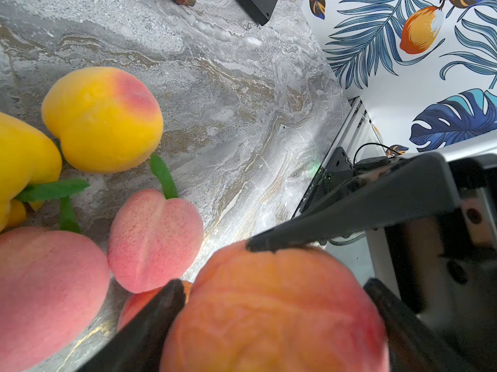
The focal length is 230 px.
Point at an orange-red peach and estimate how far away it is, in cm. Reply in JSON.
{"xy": [279, 315], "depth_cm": 7.3}
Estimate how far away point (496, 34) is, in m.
0.43
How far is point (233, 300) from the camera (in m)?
0.08
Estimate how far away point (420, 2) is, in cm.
46.0
